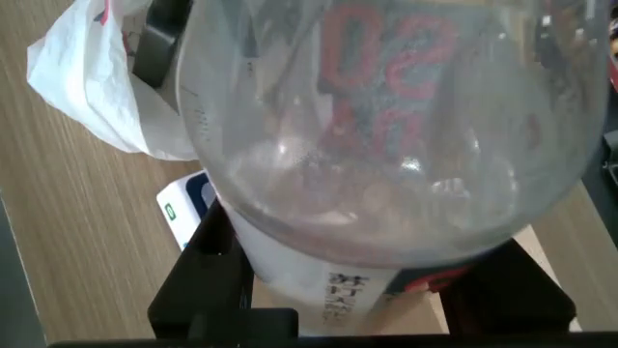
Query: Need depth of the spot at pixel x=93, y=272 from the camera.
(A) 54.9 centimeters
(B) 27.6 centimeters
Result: (B) 27.6 centimeters
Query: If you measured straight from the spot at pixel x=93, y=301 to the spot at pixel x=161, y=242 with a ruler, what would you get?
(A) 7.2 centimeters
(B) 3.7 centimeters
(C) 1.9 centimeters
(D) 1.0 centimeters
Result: (A) 7.2 centimeters
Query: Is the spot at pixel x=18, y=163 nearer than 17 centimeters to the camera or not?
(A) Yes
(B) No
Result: (B) No
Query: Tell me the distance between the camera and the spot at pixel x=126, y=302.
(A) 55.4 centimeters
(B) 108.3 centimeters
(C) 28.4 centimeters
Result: (C) 28.4 centimeters
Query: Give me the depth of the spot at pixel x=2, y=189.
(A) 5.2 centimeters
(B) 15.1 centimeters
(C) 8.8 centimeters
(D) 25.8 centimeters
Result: (D) 25.8 centimeters
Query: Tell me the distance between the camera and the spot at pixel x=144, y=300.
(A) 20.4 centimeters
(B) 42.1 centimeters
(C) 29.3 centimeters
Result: (C) 29.3 centimeters
